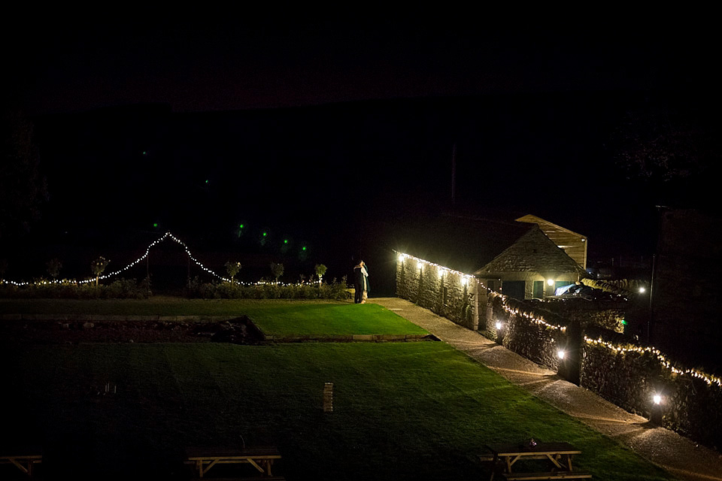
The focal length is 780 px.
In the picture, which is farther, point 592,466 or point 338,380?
point 338,380

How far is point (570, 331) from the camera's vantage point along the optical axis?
19.0 metres

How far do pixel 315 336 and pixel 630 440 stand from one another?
11693 millimetres

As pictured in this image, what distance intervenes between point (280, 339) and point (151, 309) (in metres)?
6.70

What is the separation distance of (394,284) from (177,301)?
17.3 metres

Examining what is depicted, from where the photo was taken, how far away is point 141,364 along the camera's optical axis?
19688mm

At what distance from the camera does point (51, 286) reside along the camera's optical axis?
30.8 metres

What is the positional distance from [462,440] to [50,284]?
22.3 m

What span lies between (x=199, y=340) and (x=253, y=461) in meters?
12.4

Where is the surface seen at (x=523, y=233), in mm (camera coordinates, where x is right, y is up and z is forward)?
(5516, 243, 26406)

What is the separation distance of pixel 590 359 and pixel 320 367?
668 centimetres

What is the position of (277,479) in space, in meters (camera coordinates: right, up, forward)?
(-1.23, -3.51, 11.36)

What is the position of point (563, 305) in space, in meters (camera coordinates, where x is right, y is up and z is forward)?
(6.60, -2.12, 25.25)

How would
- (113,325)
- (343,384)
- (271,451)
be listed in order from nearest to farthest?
(271,451)
(343,384)
(113,325)

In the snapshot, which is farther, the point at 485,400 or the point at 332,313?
the point at 332,313

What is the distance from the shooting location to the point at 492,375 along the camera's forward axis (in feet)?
64.1

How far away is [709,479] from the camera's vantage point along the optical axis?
1226cm

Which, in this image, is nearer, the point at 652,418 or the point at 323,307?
the point at 652,418

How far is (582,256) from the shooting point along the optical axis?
3419cm

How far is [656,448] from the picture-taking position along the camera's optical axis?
541 inches

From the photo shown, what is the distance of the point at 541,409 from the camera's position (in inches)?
642

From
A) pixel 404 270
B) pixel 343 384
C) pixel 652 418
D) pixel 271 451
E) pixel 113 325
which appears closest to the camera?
pixel 271 451

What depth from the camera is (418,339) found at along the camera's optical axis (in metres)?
24.5
